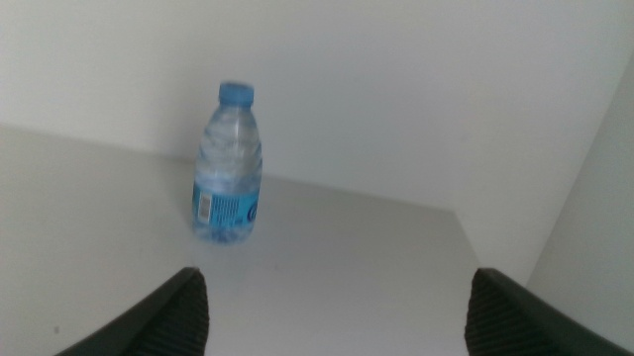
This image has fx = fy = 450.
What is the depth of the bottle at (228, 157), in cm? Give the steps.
Actual span ~ 16.3 cm
Edge pixels: (222, 243), (235, 83)
Span in pixels = sqrt((235 - 222)**2 + (243 - 83)**2) = 161 px
Distance from the camera = focal length * actual span / span in pixels = 450 * 16.3 / 161 = 45.6 cm
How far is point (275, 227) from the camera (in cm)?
52.5
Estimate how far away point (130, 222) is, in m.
0.474
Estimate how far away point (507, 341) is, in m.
0.096
